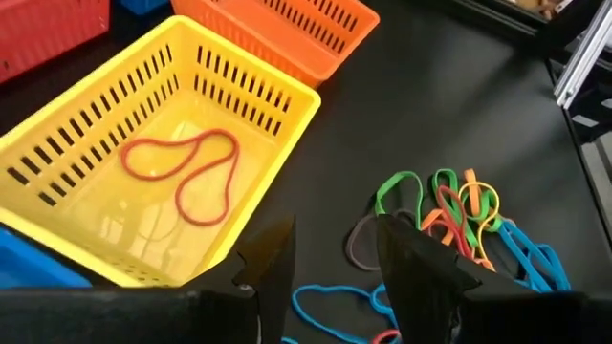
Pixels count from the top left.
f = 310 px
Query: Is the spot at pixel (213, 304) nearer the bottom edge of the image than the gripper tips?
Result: yes
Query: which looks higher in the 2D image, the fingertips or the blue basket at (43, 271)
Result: the fingertips
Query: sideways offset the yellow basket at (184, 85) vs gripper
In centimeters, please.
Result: 10.5 cm to the left
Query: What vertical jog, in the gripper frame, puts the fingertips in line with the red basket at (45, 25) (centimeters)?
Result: 7.9 cm up
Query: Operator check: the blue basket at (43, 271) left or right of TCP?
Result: left
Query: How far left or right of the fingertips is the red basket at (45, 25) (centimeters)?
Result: 17.8 cm to the left
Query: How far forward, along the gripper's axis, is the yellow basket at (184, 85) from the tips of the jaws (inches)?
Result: approximately 5.8 in
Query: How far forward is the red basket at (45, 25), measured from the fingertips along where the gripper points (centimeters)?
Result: approximately 11.9 cm
